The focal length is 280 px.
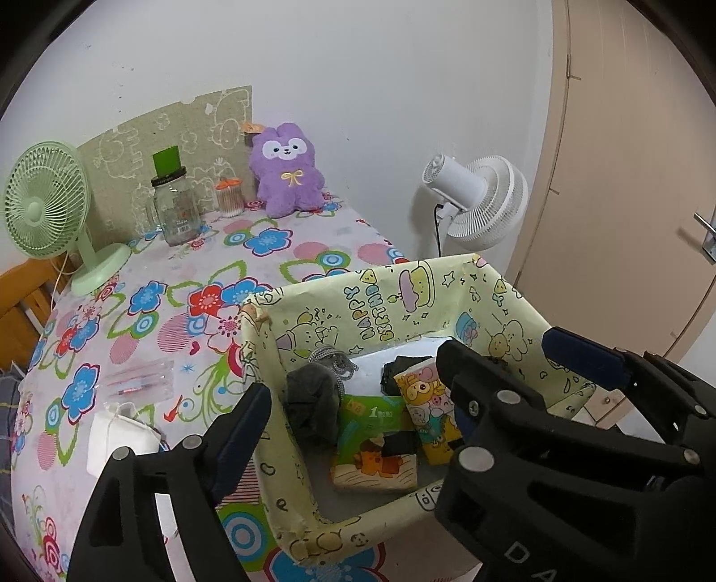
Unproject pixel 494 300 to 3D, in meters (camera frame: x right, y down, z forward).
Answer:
(0.107, -0.010, 0.203)

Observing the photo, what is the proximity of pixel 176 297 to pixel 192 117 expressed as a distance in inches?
15.95

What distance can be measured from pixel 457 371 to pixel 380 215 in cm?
74.0

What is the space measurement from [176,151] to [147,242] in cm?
22.2

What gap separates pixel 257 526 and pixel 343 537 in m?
0.120

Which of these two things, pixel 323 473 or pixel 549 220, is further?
pixel 549 220

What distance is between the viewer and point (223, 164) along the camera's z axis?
1.610ft

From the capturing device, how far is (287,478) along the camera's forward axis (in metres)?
0.103

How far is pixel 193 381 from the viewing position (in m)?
0.231

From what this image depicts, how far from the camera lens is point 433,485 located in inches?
3.95

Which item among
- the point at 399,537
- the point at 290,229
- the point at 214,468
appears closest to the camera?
the point at 214,468

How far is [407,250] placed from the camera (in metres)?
0.902

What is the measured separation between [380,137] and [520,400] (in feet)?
2.379

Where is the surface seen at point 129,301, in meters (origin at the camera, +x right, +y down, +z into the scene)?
(-0.357, -0.017, 0.314)

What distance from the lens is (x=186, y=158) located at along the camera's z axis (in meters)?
0.439

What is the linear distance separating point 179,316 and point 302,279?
17.0 cm

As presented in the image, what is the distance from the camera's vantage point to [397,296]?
212mm

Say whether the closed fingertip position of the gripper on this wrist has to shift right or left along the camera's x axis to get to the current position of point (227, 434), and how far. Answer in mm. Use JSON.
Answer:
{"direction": "left", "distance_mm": 42}

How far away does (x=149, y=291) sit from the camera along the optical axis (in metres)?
0.329

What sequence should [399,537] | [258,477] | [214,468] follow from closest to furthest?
1. [214,468]
2. [258,477]
3. [399,537]

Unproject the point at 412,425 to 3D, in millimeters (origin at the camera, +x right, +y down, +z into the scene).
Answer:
(36, 77, 177)

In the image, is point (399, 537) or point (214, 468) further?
point (399, 537)

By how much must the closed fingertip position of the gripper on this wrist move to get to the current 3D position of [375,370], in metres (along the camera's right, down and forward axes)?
(0.013, 0.016, 0.108)

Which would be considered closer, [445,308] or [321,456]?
[321,456]

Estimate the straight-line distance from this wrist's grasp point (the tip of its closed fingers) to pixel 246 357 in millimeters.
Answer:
61

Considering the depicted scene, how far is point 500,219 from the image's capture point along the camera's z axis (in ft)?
1.853

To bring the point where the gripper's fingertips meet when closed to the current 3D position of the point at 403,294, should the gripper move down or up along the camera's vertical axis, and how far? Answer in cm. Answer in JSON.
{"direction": "up", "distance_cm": 4.9}
